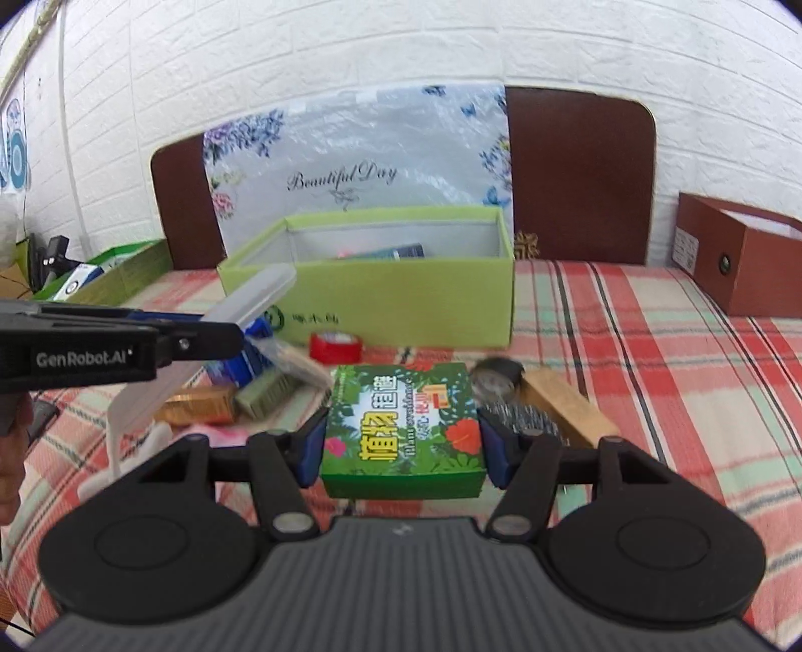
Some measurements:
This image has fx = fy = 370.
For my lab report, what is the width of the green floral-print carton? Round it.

The green floral-print carton: about 5 centimetres.

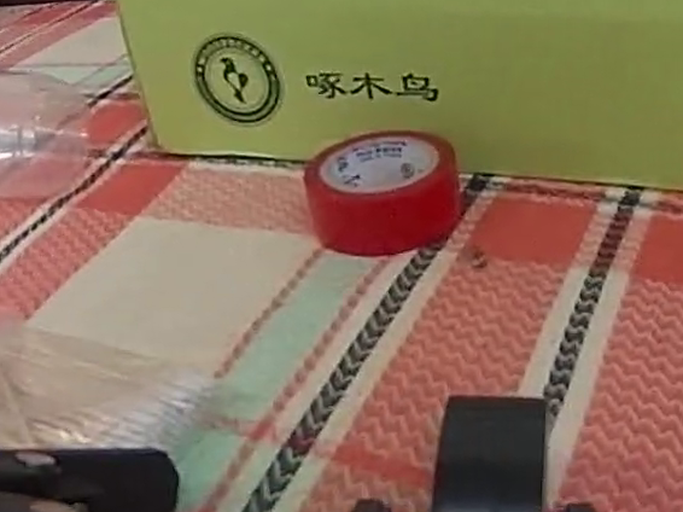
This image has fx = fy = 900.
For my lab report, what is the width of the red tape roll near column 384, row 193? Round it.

The red tape roll near column 384, row 193: about 4 centimetres.

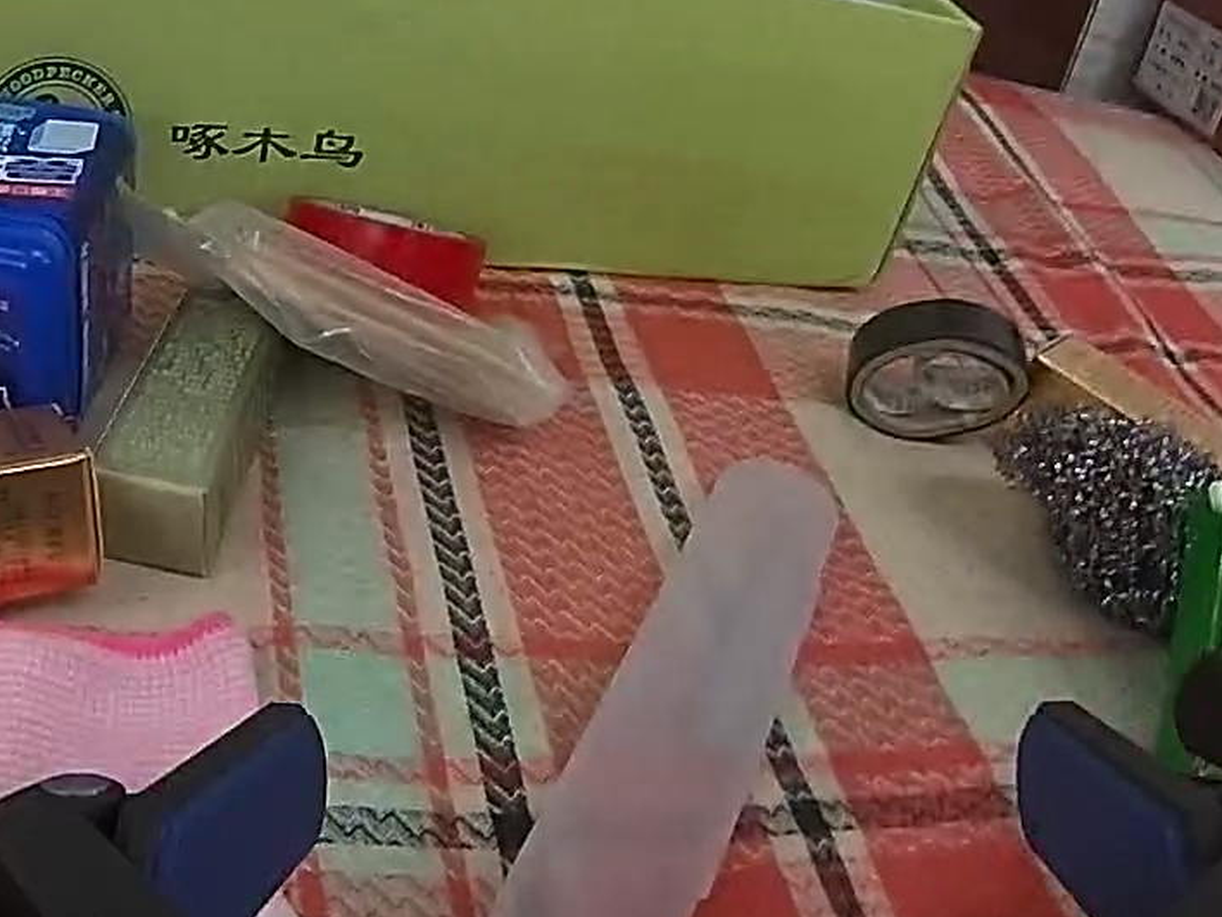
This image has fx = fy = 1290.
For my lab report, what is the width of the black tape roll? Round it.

The black tape roll: about 4 centimetres.

